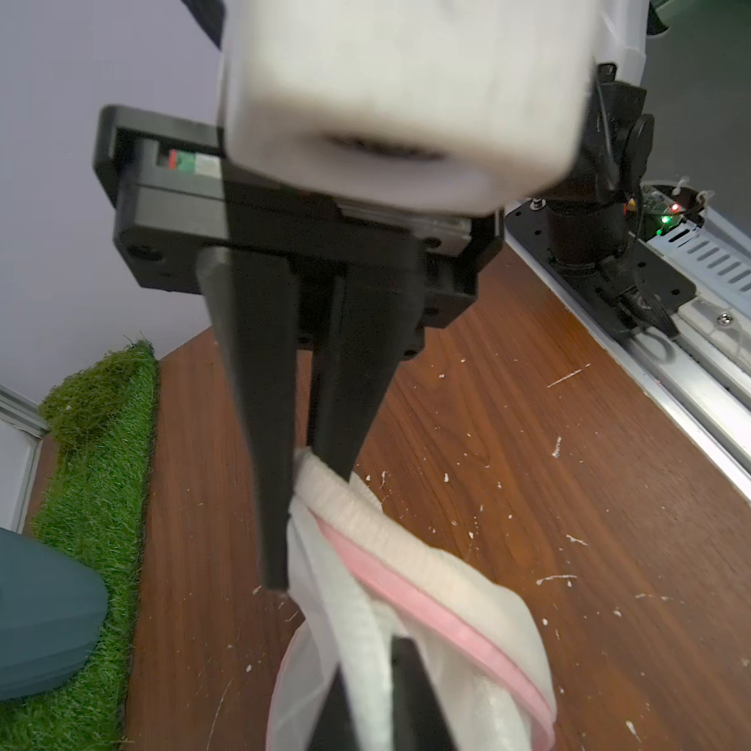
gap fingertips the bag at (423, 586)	0.7 inches.
